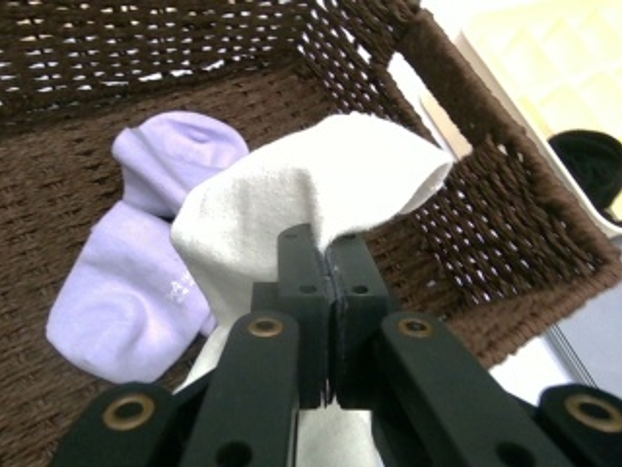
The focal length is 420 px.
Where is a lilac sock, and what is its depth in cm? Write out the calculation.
Location: (127, 292)
Edges: (108, 380), (207, 118)
Apparent span = sqrt((207 - 108)^2 + (380 - 118)^2) = 280 px
True span: about 17.9 cm
Depth = focal length * true span / apparent span = 420 * 17.9 / 280 = 26.8 cm
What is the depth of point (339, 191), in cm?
10.7
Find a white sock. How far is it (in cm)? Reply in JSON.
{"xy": [302, 195], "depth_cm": 11.0}
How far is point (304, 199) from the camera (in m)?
0.11
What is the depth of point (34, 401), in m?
0.22
